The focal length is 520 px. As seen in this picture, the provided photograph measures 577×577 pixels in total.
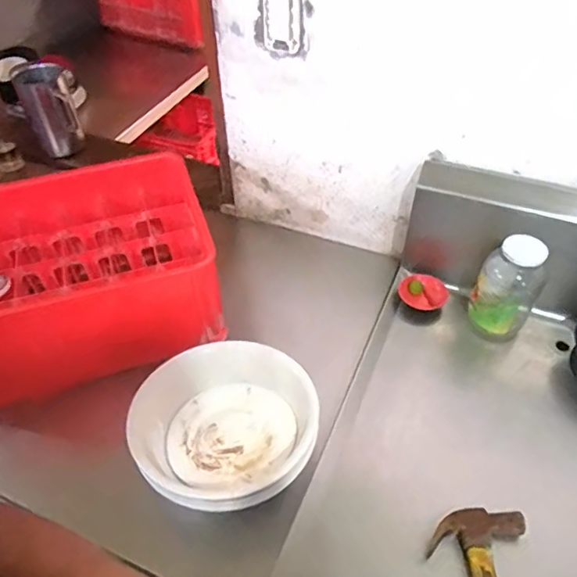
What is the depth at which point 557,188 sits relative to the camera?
0.85 metres

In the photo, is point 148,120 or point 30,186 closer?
point 30,186

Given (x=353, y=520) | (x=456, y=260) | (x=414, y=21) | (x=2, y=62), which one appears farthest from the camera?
(x=2, y=62)

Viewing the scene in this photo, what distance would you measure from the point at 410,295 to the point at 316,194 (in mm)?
294

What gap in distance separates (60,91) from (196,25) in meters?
1.16

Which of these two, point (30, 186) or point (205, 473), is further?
point (30, 186)

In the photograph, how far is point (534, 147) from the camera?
2.832 ft

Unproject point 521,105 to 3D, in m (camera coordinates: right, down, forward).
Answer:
(0.389, -0.304, 0.862)

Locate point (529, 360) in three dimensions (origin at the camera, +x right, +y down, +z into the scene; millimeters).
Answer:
(420, 126, 901)

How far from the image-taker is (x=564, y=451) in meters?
0.76

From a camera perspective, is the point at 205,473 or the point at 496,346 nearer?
the point at 205,473

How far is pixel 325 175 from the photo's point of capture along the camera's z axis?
1048 mm

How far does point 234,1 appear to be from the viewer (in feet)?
2.89

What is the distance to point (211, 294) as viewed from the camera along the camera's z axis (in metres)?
0.91

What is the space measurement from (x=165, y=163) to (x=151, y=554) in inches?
26.76

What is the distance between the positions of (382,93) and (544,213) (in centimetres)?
34.9

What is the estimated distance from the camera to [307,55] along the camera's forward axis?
0.90 meters

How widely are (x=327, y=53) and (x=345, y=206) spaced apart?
0.30 meters

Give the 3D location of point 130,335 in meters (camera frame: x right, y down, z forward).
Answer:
(-0.286, 0.084, 0.938)

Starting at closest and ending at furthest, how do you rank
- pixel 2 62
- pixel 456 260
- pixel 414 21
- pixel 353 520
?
pixel 353 520
pixel 414 21
pixel 456 260
pixel 2 62

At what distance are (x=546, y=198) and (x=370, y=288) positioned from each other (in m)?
0.34

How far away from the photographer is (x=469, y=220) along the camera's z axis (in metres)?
0.92

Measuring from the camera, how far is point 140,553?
2.331ft
